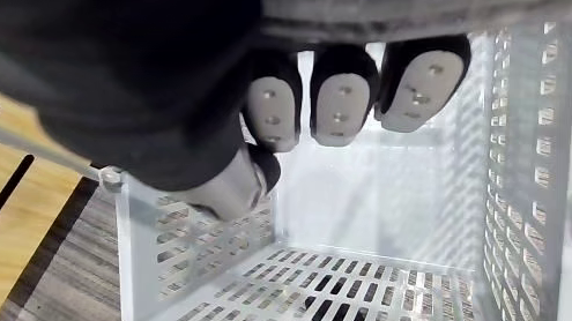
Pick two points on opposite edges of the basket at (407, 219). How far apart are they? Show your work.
True size ≈ 25.2 cm
Edge pixels: (118, 219), (571, 219)
Size in the image = 571 - 118 = 453 px
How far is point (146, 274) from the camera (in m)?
0.257
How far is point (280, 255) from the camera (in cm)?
36.9
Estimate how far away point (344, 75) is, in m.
0.085
